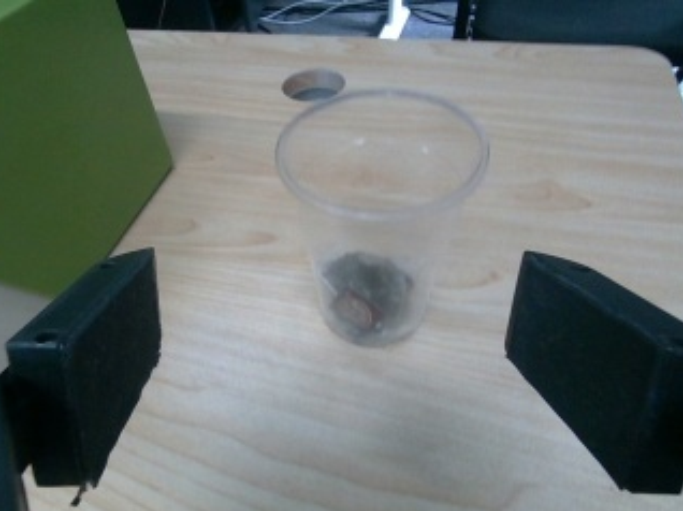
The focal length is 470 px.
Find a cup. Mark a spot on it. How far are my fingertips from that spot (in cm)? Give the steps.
Where the fingertips would meet: pixel (324, 284), depth ≈ 11.2 cm
Cup: pixel (383, 149), depth ≈ 18.9 cm
Forward = object depth − fingertip depth = 18.9 − 11.2 = 7.7 cm
Right of the fingertips ≈ 3.0 cm
Down from the fingertips ≈ -5.0 cm
Straight-line distance = √(forward² + right² + down²) = √(7.7² + 3.0² + (-5.0)²) = 9.7 cm
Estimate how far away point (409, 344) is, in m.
0.212
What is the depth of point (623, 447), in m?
0.070
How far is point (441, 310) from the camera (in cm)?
22.1
